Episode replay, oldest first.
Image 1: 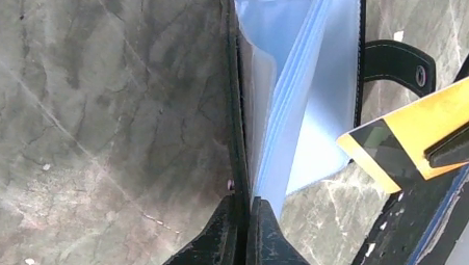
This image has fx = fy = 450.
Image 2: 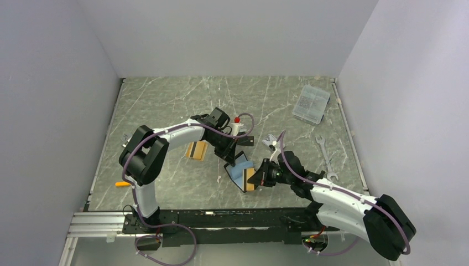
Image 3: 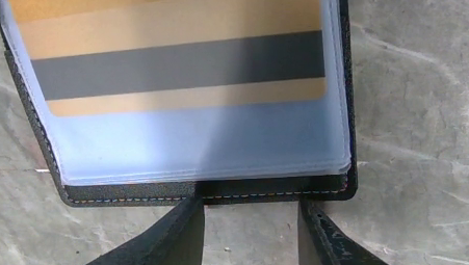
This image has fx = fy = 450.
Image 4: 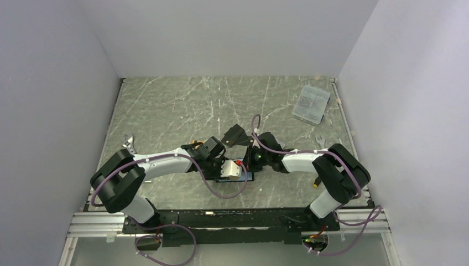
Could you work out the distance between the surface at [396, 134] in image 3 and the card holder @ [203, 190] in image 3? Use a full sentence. The Euclidean distance from the surface at [396, 134] in image 3 to the card holder @ [203, 190] in image 3 measures 63mm.
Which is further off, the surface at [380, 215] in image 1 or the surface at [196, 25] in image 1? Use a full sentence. Comparing the surface at [380, 215] in image 1 with the surface at [196, 25] in image 1, the object at greater depth is the surface at [380, 215] in image 1.
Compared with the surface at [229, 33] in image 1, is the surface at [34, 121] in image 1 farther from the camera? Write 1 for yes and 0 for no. 0
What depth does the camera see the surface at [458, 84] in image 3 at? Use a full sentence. The camera sees the surface at [458, 84] in image 3 at a depth of 124mm.
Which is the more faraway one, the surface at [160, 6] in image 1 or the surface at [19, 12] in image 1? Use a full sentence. Measured from the camera, the farther of the surface at [160, 6] in image 1 and the surface at [19, 12] in image 1 is the surface at [160, 6] in image 1.
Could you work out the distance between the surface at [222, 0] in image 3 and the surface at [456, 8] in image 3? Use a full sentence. A straight line from the surface at [222, 0] in image 3 to the surface at [456, 8] in image 3 would be 62mm long.
